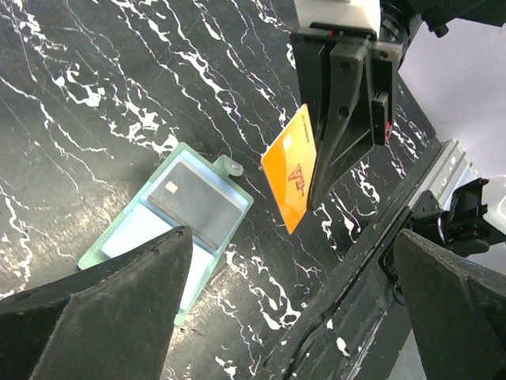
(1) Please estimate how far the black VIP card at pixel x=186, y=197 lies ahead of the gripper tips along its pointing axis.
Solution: about 135 mm
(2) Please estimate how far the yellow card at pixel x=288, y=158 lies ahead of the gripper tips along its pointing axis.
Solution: about 77 mm
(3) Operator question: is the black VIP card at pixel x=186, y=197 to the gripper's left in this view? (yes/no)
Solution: yes
